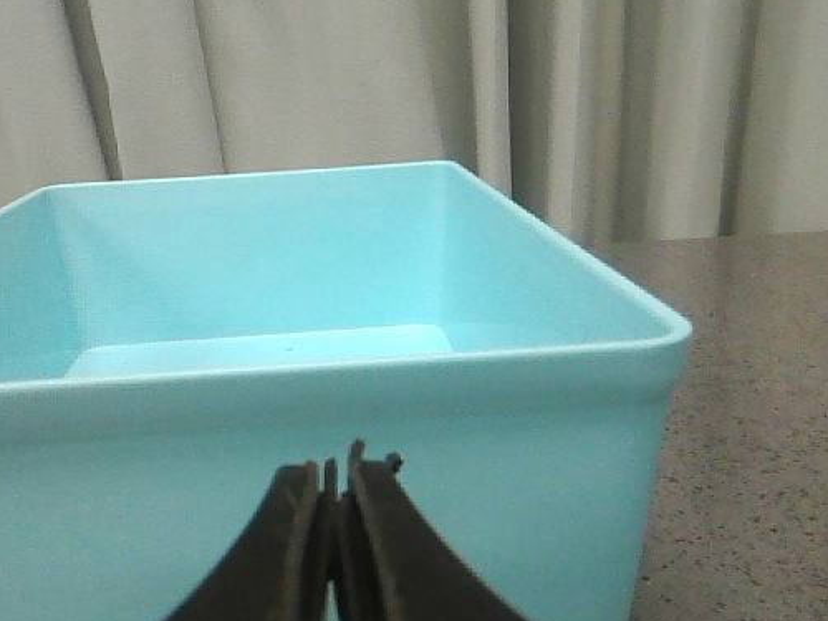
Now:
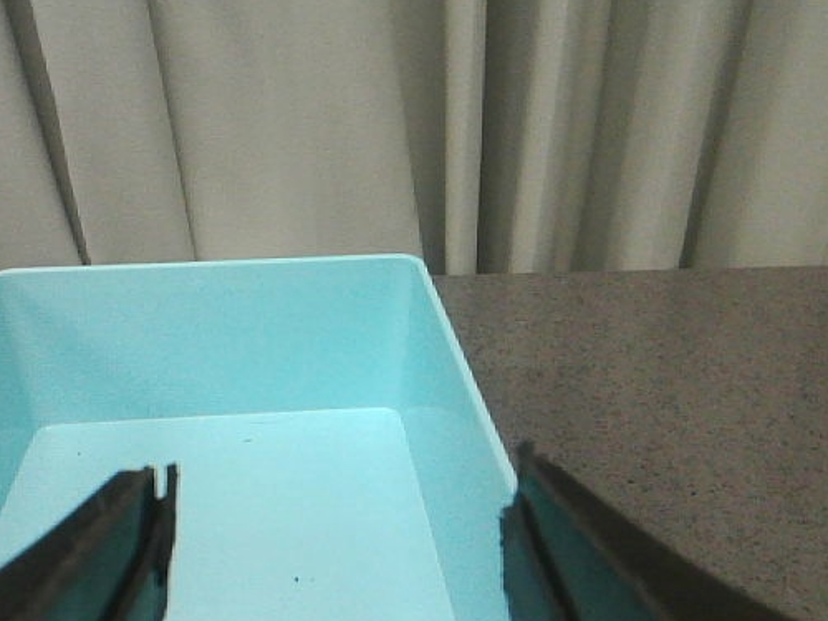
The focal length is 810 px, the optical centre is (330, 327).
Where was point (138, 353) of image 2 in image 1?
[182, 270]
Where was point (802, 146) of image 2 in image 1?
out of view
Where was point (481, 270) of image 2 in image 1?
hidden
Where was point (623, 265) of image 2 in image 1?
[662, 238]
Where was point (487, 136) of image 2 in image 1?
[516, 113]
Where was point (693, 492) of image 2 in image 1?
[752, 370]
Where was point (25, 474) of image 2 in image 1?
[72, 380]
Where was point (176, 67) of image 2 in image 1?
[218, 53]
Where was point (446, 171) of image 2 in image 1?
[478, 146]
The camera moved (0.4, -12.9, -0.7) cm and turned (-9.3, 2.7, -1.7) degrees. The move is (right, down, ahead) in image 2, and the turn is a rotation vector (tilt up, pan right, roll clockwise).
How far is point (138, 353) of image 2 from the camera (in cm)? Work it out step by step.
Same point in image 1: (182, 270)
Lens distortion: small
Without the rotation = (182, 270) rotated by (9.3, -2.7, 1.7) degrees = (142, 129)
Disparity in y = 129 - 353 = -224 px
Pixels from centre = 129 - 327 = -198 px
Depth = (focal length · move down - pixels from centre · move ahead) / disparity = (810 · (-12.9) - (-198) · (-0.7)) / (-224) = (-10449 - 138.6) / (-224) = -10587.6 / (-224) = 47.3 cm
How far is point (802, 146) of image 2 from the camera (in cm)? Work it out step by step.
Same point in image 1: out of view, so can't triangulate
Depth ≈ 64.2 cm
